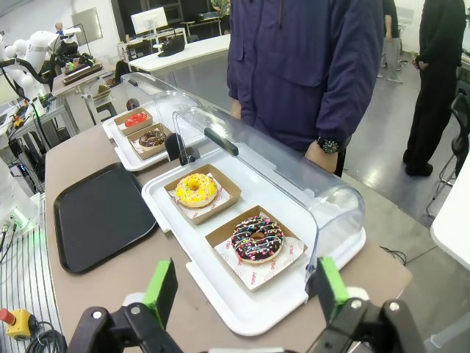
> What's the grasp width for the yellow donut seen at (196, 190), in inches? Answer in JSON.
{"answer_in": 3.6}
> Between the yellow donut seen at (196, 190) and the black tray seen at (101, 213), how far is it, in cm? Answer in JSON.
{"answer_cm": 26.7}
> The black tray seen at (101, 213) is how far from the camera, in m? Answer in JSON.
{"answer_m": 0.626}
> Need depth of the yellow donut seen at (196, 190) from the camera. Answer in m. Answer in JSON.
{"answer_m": 0.571}
